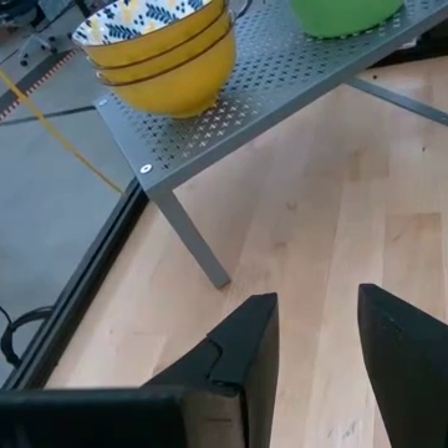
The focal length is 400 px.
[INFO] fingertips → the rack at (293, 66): 28.0 centimetres.
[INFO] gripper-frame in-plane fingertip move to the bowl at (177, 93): Left 8.3 centimetres / up 4.7 centimetres.
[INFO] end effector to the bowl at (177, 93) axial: 21.5 centimetres.
